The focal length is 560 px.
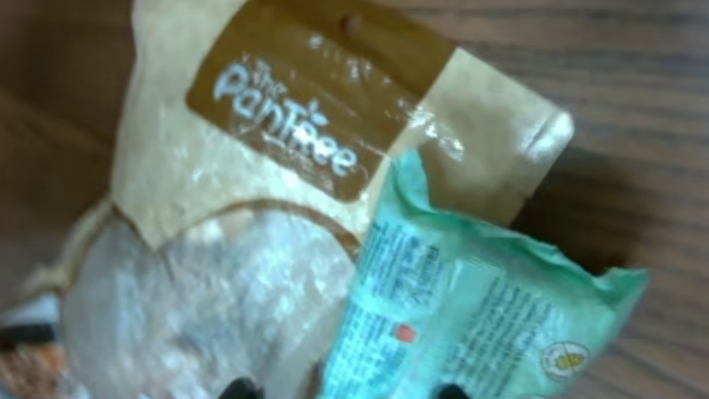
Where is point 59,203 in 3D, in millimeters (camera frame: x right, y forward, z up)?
(-145, 276, -2)

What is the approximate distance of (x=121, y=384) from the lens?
219 mm

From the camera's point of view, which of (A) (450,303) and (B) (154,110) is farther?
(B) (154,110)

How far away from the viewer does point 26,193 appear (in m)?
0.287

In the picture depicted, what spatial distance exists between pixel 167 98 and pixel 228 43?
28 mm

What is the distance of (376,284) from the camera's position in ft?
0.529

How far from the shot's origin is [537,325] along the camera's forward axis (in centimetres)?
14.5

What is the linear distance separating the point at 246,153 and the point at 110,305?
8.4 centimetres

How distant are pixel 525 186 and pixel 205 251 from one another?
0.364 feet

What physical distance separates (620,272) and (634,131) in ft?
0.140

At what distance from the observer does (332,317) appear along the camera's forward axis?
0.629 feet

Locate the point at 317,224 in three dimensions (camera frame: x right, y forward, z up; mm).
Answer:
(-12, 189, -9)

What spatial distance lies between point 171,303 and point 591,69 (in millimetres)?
161

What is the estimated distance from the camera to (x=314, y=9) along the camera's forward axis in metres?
0.186

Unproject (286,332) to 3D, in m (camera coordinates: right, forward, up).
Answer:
(-0.024, 0.196, -0.047)

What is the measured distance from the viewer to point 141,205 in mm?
196

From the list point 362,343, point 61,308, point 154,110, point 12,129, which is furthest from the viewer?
point 12,129

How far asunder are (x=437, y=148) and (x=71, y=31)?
0.602 ft

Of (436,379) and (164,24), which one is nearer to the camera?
(436,379)

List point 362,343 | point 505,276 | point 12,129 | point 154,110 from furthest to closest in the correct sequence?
point 12,129 → point 154,110 → point 362,343 → point 505,276

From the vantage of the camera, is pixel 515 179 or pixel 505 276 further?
pixel 515 179

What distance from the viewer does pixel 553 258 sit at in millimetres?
144

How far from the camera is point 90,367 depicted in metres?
0.227
